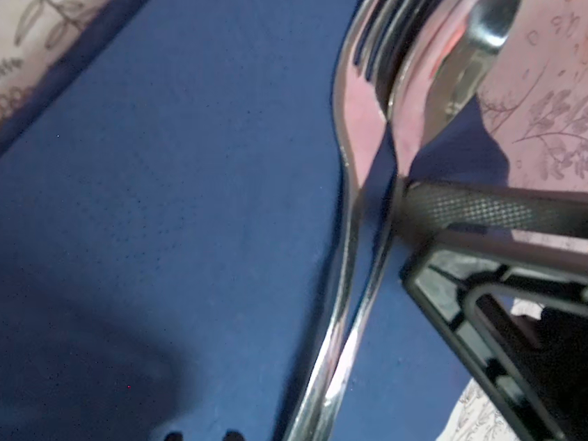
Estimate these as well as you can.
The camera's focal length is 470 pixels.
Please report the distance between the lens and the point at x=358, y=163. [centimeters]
12.1 centimetres

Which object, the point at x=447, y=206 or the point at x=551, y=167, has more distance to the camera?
The point at x=551, y=167

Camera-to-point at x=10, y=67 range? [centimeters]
6.1 centimetres

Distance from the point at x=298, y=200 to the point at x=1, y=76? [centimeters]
6.9 centimetres

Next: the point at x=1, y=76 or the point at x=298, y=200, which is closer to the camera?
The point at x=1, y=76

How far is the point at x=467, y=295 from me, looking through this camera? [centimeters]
11.2 centimetres

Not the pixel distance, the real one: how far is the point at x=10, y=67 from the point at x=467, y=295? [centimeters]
10.0 centimetres

